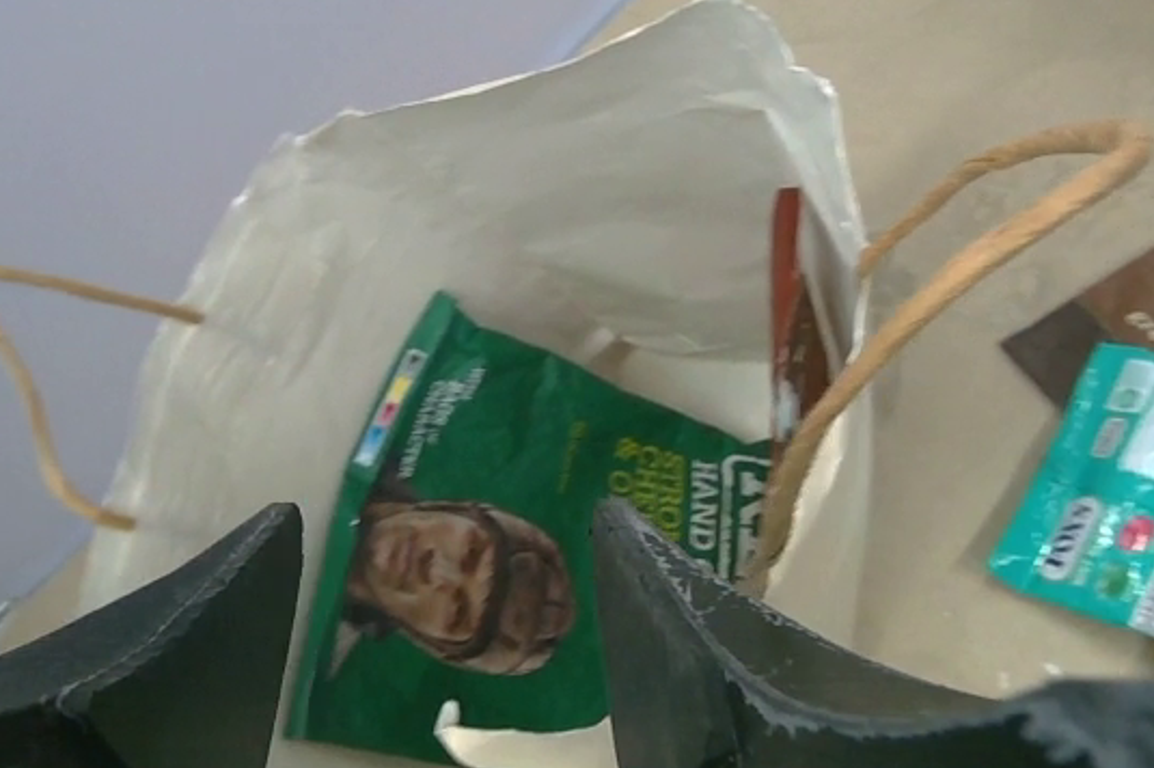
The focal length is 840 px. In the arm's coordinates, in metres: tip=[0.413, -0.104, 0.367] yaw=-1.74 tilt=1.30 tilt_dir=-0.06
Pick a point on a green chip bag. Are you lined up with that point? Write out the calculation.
Green chip bag: pixel (454, 585)
Going straight down, the gripper lands at: (709, 688)
Error right in the image ≈ -0.093 m
Error up in the image ≈ 0.038 m
Image right, in the arm's axes = (cos(yaw), sin(yaw)) = (cos(-1.74), sin(-1.74)) = (-0.168, -0.986)
Image up, in the arm's axes = (-sin(yaw), cos(yaw)) = (0.986, -0.168)
Move = error right * image right + error up * image up = -0.093 * (-0.168, -0.986) + 0.038 * (0.986, -0.168) = (0.053, 0.085) m
New position = tip + move = (0.413, -0.104) + (0.053, 0.085) = (0.466, -0.019) m
Distance to move = sqrt(0.053^2 + 0.085^2) = 0.100 m
Lined up (within 0.02 m)? 0.100 >= 0.02, so no
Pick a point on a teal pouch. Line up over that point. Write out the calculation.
Teal pouch: pixel (1088, 542)
Going straight down, the gripper lands at: (709, 688)
Error right in the image ≈ 0.184 m
Error up in the image ≈ 0.055 m
Image right, in the arm's axes = (cos(yaw), sin(yaw)) = (cos(-1.74), sin(-1.74)) = (-0.168, -0.986)
Image up, in the arm's axes = (-sin(yaw), cos(yaw)) = (0.986, -0.168)
Move = error right * image right + error up * image up = 0.184 * (-0.168, -0.986) + 0.055 * (0.986, -0.168) = (0.023, -0.191) m
New position = tip + move = (0.413, -0.104) + (0.023, -0.191) = (0.436, -0.295) m
Distance to move = sqrt(0.023^2 + (-0.191)^2) = 0.192 m
Lined up before moving (within 0.02 m)? 0.192 >= 0.02, so no
